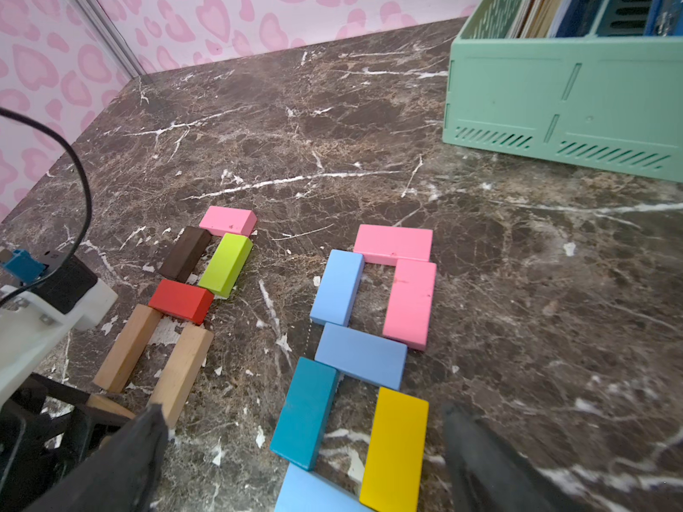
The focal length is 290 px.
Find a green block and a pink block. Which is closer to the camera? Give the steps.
Green block: pixel (218, 280), depth ≈ 27.9 cm
Pink block: pixel (414, 278), depth ≈ 21.8 cm
Compare the depths: 21.8 < 27.9
Closer: pink block
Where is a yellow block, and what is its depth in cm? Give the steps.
Position in the image: (392, 477)
Endpoints: (369, 447), (422, 457)
Apparent size = √((422 - 369)² + (457 - 447)²) = 54 px
True size ≈ 3.0 cm
Depth = focal length × true size / apparent size = 290 × 3.0 / 54 = 16.1 cm
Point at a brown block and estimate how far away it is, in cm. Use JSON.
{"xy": [113, 376], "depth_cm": 26.1}
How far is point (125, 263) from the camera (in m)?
0.357
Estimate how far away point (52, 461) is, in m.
0.162
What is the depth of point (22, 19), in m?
0.549
